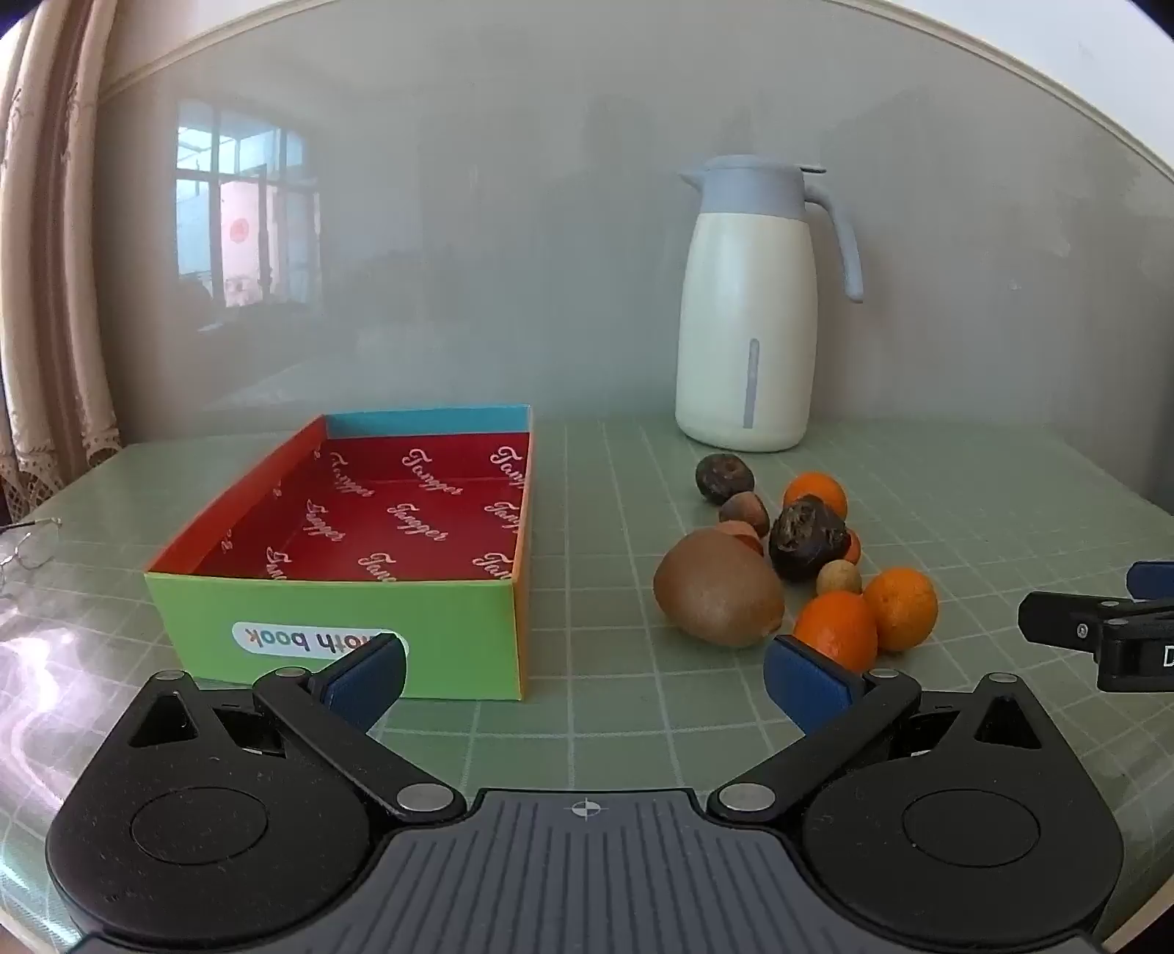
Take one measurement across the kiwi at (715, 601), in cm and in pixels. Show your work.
Actual size: about 4.6 cm
Endpoints: (693, 636), (749, 549)
Size in the image = sqrt((749 - 693)^2 + (636 - 549)^2) = 103 px
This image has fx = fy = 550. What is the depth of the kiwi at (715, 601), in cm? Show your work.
Distance = focal length * actual size / size in the image = 550 * 4.6 / 103 = 24.6 cm
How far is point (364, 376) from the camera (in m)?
0.567
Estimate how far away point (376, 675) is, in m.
0.112
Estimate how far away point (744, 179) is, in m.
0.392
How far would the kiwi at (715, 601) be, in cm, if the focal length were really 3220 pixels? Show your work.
Distance = focal length * actual size / size in the image = 3220 * 4.6 / 103 = 143.8 cm
